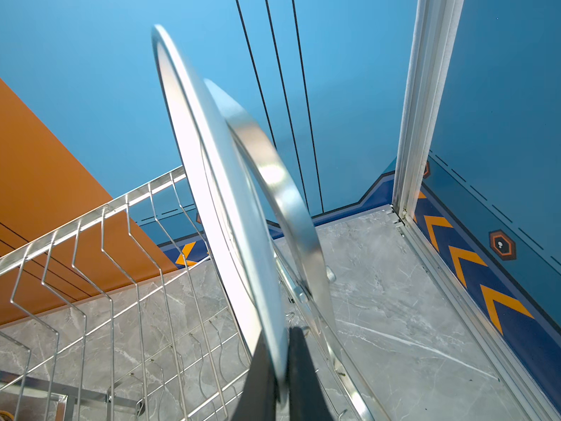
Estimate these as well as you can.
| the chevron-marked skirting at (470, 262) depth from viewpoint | 43.2 centimeters |
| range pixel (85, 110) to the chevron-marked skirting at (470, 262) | 68.1 centimeters |
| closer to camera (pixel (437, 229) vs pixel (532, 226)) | Pixel (532, 226) |
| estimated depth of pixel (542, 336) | 32.6 centimeters |
